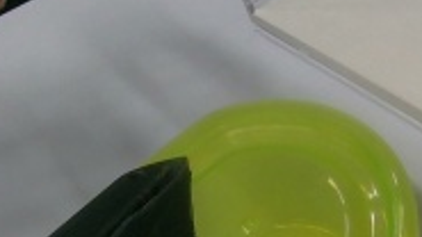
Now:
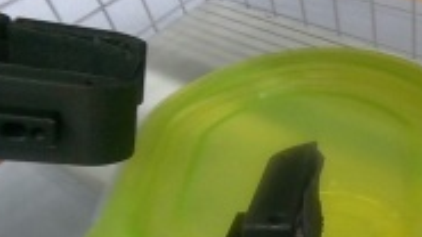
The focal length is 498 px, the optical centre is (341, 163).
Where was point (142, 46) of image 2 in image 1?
moved
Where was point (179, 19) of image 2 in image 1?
out of view
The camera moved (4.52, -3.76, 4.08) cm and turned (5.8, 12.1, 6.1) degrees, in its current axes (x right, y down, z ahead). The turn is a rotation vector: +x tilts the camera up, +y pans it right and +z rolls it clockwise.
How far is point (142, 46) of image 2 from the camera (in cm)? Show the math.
Match in image 1: it moved, so can't triangulate
Depth ≈ 16.6 cm
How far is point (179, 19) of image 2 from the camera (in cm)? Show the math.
Match in image 1: out of view, so can't triangulate
Depth ≈ 32.8 cm
